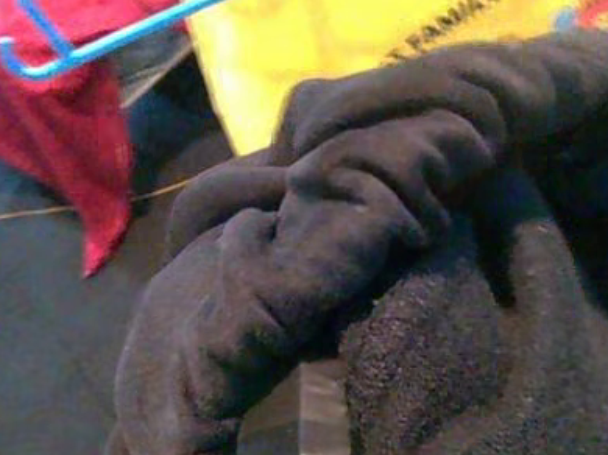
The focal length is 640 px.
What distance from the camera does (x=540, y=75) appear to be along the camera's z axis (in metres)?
0.093

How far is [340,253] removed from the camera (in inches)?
3.10

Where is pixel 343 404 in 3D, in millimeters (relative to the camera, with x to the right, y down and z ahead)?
(5, 21, 77)

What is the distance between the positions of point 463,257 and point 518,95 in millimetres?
25

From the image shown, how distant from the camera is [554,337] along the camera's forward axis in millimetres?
82

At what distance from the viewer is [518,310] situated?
0.086m

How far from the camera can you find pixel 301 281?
0.078 metres

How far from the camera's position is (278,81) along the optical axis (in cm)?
35.8

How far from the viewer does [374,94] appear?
0.085 meters

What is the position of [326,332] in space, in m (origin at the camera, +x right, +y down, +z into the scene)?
(0.003, 0.013, 0.082)

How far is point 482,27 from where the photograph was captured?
1.227 ft

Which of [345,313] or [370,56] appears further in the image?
[370,56]

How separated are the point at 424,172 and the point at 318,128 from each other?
1.5 centimetres

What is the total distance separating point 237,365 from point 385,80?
4.3 cm

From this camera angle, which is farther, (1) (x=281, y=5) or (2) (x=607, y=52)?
(1) (x=281, y=5)

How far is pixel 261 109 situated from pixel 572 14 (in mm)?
202

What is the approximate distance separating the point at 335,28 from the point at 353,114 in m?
0.285

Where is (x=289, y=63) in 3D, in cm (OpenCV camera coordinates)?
(-0.9, -9.3, 35.5)

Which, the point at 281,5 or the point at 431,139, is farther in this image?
the point at 281,5

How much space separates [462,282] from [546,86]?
34mm

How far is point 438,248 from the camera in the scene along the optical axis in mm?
84
